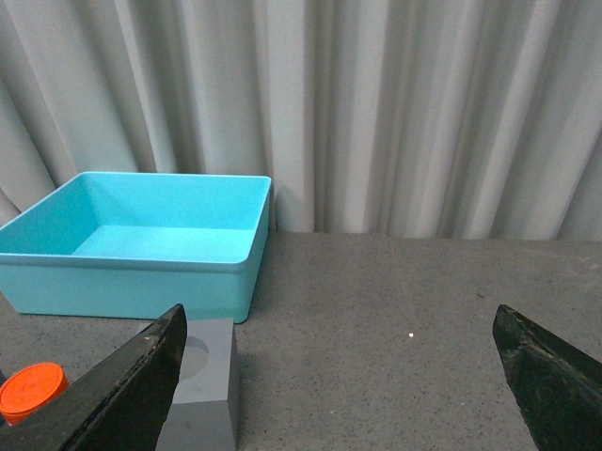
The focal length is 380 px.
[request] From this vantage point, how far off is the round-recess cube? Don't guess: give 'skip' if it isn't shown.
[reply] 28.9 cm from the camera.
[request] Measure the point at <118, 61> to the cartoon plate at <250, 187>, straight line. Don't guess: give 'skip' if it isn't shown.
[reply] skip
